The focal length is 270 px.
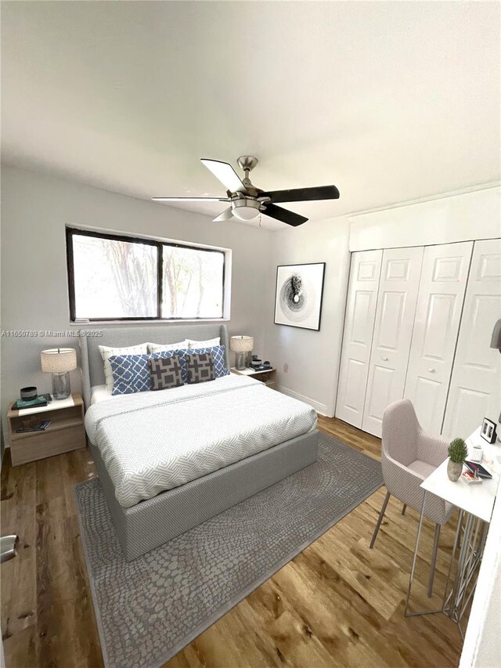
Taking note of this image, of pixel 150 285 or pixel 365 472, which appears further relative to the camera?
pixel 150 285

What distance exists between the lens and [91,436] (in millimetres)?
2107

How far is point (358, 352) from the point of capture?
3.28 metres

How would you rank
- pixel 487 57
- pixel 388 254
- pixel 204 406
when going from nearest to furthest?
pixel 487 57 < pixel 204 406 < pixel 388 254

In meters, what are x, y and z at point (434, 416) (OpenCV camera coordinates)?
(1.83, 0.81, 2.66)

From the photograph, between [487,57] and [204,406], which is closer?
[487,57]

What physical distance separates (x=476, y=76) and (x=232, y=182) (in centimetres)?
122

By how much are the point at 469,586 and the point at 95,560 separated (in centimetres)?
213

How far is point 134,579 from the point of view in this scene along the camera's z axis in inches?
58.5

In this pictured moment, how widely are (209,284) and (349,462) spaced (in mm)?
2776

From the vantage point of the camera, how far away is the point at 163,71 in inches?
48.7

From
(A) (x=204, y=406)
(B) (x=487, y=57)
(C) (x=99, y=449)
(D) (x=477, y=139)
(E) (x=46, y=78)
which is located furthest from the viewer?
(A) (x=204, y=406)

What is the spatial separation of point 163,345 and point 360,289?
2429mm

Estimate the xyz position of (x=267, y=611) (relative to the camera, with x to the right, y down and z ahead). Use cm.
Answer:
(9, 142, 137)

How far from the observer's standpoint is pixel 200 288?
3.75m

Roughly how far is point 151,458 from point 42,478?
4.41ft

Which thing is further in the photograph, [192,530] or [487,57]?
[192,530]

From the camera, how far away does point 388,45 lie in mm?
1058

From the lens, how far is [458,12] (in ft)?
3.05

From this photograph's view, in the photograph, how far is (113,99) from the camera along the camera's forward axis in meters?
1.43

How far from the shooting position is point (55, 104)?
4.90 ft

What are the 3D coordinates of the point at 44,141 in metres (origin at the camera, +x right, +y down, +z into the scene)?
(-1.45, -1.36, 1.89)

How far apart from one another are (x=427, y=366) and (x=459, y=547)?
1460mm
